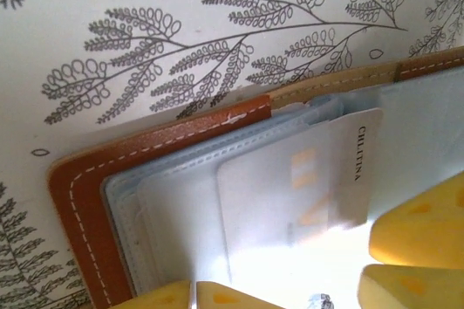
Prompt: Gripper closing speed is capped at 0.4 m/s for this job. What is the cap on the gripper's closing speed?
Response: 0.4 m/s

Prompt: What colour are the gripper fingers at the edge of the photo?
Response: Yellow

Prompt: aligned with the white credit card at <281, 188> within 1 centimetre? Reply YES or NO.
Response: NO.

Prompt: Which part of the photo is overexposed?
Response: The lower middle of the photo is washed out by bright light.

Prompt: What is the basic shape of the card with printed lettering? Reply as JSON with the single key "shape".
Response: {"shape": "rectangle"}

